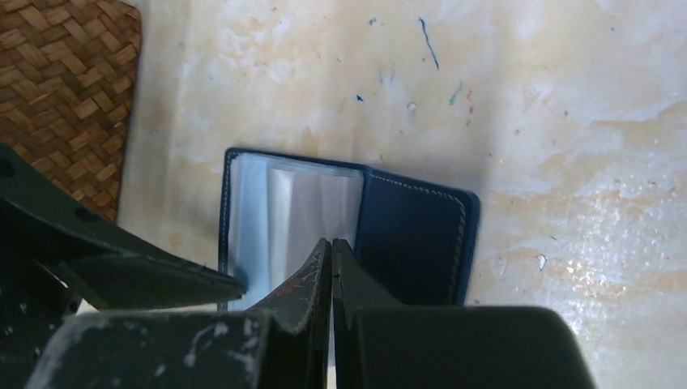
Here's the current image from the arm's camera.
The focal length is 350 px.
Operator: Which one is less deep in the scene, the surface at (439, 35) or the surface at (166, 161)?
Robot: the surface at (439, 35)
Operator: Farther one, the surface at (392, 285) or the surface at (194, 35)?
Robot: the surface at (194, 35)
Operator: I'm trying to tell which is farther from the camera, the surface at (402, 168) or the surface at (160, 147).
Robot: the surface at (160, 147)
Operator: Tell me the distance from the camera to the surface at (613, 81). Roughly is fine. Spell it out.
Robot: one hundred twenty-seven millimetres
